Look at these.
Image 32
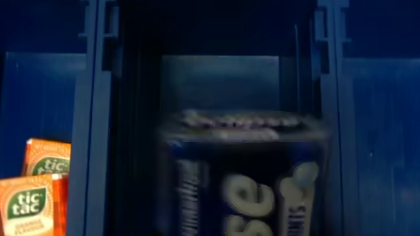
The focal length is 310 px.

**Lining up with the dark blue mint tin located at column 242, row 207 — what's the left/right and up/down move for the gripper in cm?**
0.0 centimetres to the right and 1.8 centimetres up

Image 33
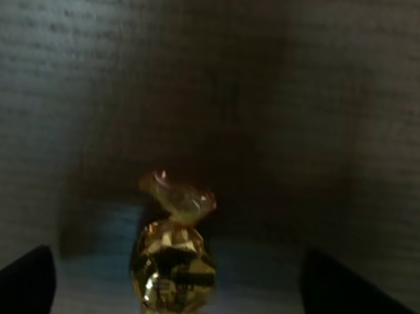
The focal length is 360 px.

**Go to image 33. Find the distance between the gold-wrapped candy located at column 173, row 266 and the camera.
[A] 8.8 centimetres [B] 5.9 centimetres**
A

